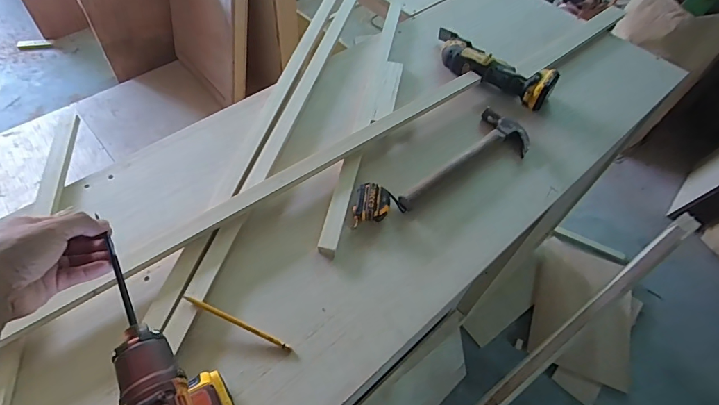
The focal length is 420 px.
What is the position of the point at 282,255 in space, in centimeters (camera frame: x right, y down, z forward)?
(-12.8, 8.8, 68.5)

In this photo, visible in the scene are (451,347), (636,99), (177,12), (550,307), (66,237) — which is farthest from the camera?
(177,12)

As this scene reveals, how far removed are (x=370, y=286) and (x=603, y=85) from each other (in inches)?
31.11

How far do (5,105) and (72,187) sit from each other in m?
1.83

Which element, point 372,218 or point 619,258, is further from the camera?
point 619,258

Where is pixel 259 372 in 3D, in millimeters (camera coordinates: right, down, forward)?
(-141, 236, 579)

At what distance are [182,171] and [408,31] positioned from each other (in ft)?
2.16

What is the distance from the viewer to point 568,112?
0.89 meters

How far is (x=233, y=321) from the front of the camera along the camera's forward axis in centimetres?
60.1

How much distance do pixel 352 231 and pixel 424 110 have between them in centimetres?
31.5

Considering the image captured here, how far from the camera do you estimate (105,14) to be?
1.85 meters

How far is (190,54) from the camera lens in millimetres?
2002

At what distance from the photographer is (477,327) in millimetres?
1526

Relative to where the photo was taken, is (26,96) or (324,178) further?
(26,96)

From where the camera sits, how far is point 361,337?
0.63 meters

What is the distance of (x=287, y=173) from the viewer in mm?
768

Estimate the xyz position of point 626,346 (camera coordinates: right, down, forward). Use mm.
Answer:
(935, 507, 1511)

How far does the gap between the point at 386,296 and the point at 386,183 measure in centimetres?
21.6

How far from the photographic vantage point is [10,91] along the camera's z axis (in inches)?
80.10

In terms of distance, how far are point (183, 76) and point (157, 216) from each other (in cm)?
159.4

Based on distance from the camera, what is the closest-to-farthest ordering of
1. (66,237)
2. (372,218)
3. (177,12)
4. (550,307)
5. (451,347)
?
(66,237) → (372,218) → (451,347) → (550,307) → (177,12)

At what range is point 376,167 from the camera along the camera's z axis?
802 mm

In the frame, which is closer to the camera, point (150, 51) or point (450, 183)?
point (450, 183)
